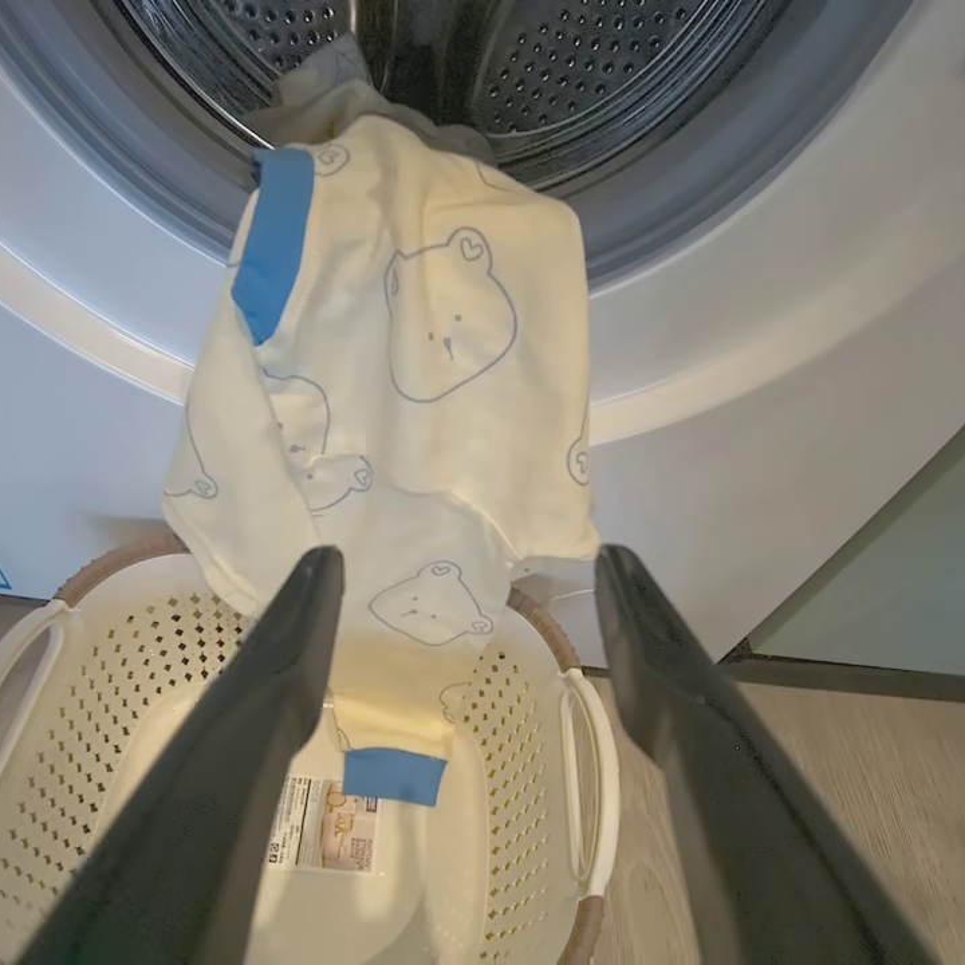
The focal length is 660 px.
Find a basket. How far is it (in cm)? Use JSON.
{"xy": [481, 886], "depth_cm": 39.0}
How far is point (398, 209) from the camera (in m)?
0.27
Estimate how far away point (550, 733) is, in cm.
37.5
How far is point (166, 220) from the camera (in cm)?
27.7
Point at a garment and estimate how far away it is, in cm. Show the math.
Pixel: (386, 397)
Opposite edges: (194, 380), (588, 501)
Apparent span = √((588 - 194)² + (501 - 380)²) = 412 px
Actual span ≈ 19.3 cm
Depth = focal length × actual span / apparent span = 660 × 19.3 / 412 = 30.9 cm
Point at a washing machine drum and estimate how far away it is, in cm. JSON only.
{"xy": [661, 142], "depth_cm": 28.2}
